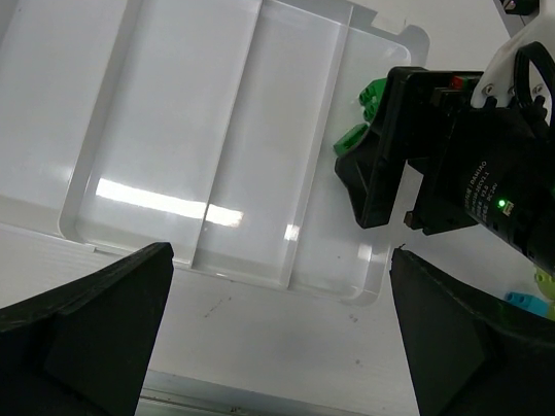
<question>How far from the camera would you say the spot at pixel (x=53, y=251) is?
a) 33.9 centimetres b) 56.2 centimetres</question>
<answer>a) 33.9 centimetres</answer>
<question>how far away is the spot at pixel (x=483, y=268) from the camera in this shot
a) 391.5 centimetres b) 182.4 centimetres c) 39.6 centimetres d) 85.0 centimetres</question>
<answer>c) 39.6 centimetres</answer>
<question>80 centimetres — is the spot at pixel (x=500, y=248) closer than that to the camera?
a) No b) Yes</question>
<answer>b) Yes</answer>
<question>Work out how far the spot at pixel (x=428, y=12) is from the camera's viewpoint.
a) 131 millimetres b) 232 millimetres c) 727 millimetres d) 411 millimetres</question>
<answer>d) 411 millimetres</answer>
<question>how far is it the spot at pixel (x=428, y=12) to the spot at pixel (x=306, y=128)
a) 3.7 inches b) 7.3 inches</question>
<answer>b) 7.3 inches</answer>
